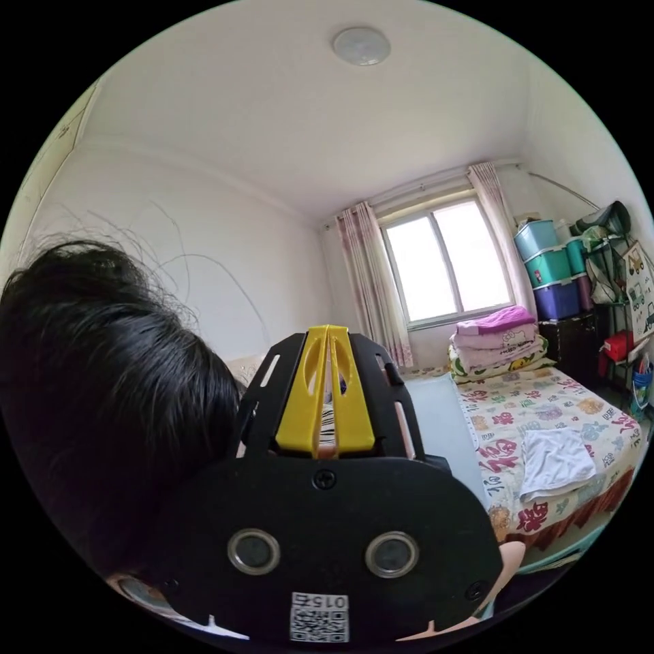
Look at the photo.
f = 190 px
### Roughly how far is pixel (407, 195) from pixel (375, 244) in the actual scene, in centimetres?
95 cm.

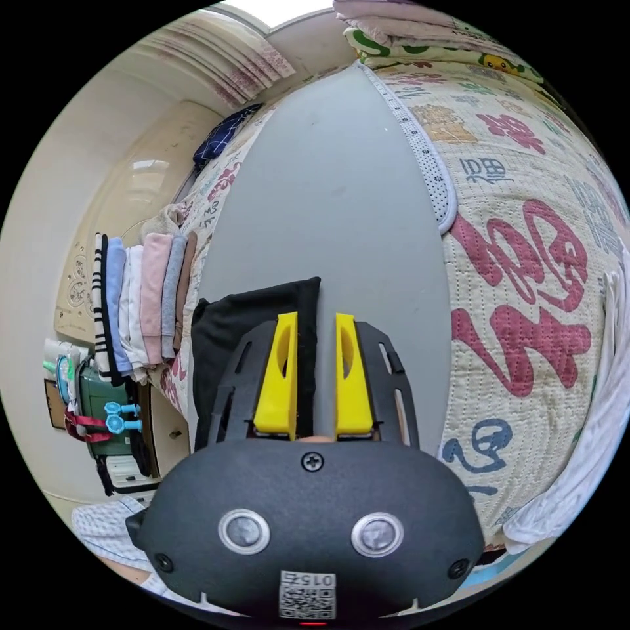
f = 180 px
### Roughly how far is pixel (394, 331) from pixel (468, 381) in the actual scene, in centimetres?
9 cm.

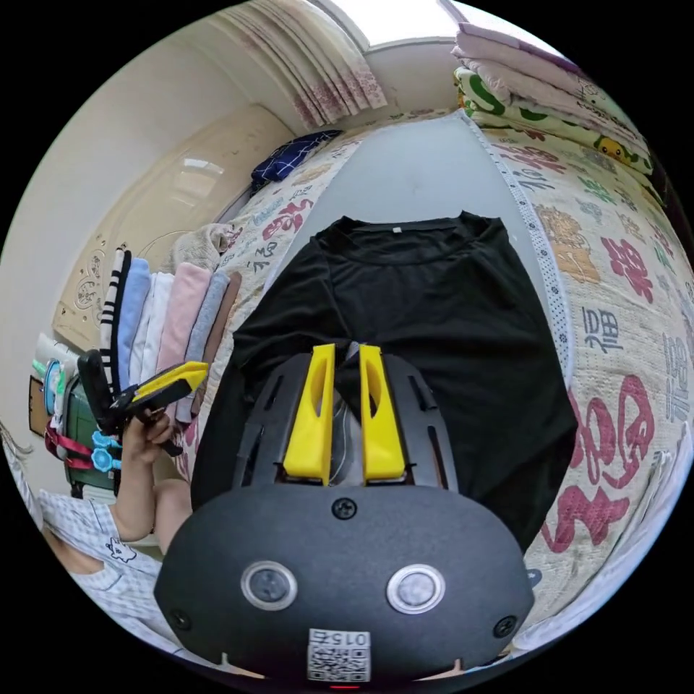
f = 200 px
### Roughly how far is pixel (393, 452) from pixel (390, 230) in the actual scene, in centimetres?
35 cm.

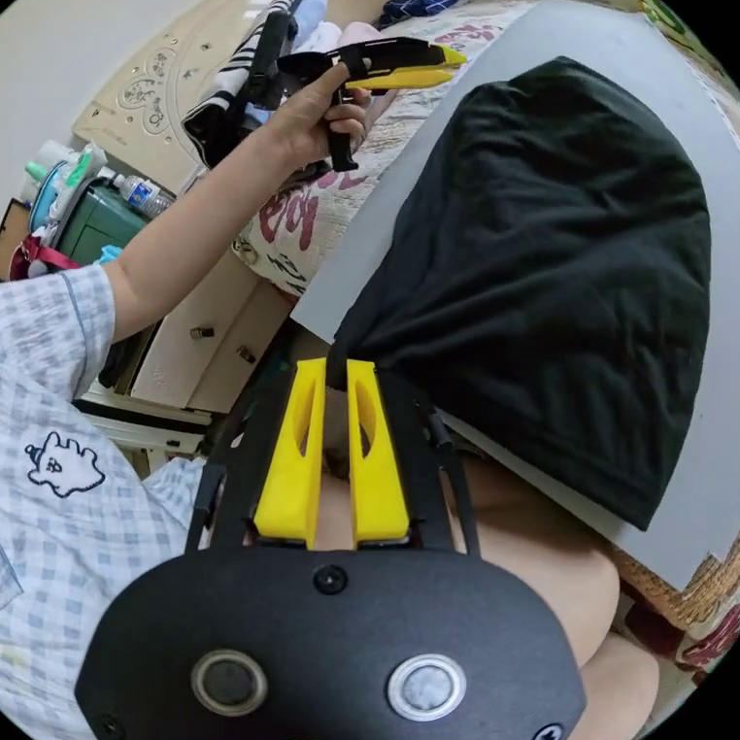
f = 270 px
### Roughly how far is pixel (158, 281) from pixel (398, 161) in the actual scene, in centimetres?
33 cm.

